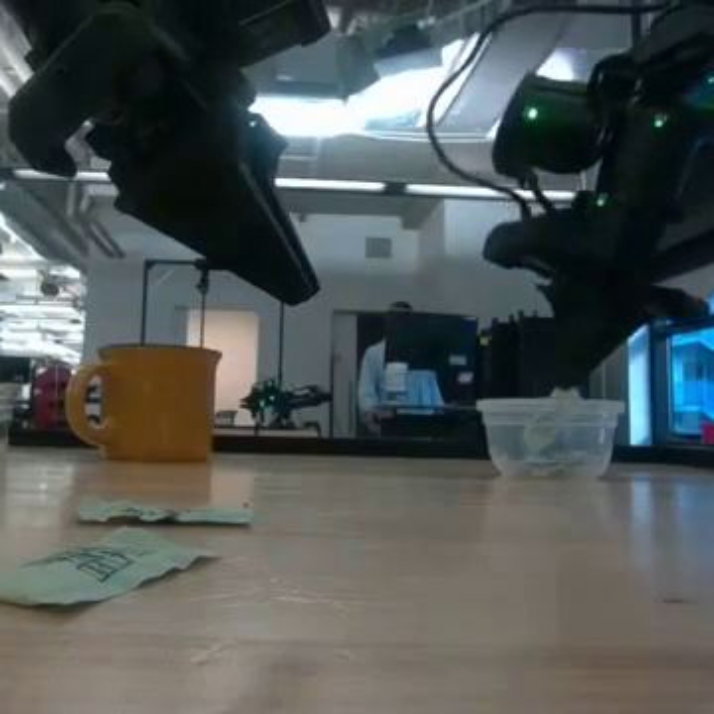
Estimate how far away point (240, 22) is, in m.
0.243
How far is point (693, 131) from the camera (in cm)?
44.5
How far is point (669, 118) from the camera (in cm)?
44.2
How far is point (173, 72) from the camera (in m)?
0.251
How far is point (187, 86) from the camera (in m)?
0.229
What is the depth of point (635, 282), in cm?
48.5
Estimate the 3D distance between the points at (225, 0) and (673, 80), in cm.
36.5
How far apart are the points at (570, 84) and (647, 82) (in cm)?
5.2
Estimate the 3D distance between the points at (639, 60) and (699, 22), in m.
0.040
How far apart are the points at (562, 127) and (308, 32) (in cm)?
27.6
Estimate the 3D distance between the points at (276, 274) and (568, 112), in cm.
33.1
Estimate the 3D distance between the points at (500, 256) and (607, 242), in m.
0.079
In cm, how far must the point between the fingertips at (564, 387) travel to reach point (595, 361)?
2.9
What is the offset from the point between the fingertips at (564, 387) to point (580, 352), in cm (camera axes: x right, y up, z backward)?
0.2, 2.7, 2.1
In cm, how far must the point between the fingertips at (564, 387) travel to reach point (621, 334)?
5.5
